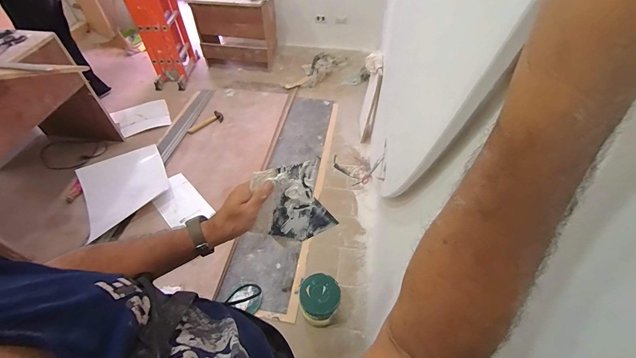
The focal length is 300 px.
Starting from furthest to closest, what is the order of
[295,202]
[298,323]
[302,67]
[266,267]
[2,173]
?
[302,67]
[2,173]
[266,267]
[298,323]
[295,202]

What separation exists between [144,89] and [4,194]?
3.897ft

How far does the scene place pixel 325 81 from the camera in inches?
100.25

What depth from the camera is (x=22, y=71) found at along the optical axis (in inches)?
50.77

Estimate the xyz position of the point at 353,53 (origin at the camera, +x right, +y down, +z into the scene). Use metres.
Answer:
(0.321, -1.136, 2.702)

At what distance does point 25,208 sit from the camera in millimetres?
1722

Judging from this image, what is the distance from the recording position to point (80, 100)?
6.034 feet

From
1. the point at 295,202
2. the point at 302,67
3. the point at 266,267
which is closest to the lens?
the point at 295,202

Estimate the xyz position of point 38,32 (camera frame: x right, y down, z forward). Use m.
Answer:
(-1.417, -0.740, 1.507)

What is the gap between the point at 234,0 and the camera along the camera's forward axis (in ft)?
7.223

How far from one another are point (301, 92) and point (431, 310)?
7.888ft

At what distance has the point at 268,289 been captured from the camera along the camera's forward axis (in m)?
1.429

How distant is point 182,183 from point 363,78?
1.657 meters

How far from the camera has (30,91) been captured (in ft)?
5.024

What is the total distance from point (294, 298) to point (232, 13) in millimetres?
2123

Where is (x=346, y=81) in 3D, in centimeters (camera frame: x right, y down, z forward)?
(24.5, -84.4, 256.3)

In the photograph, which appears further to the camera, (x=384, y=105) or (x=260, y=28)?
(x=260, y=28)

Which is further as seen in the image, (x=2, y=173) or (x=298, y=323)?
(x=2, y=173)

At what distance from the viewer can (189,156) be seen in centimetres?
193.9

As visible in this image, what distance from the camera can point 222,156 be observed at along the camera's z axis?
2.008 meters

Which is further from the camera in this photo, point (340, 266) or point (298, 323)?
point (340, 266)

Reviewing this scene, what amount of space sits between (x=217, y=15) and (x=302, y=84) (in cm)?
85.7

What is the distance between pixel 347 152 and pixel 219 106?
1057mm
